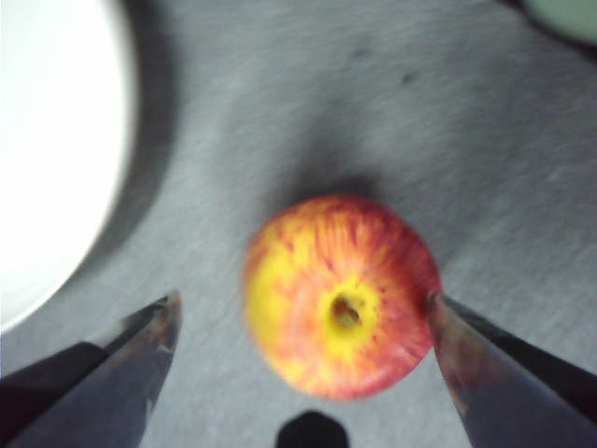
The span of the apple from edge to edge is 65 mm.
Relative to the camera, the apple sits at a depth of 131 mm.
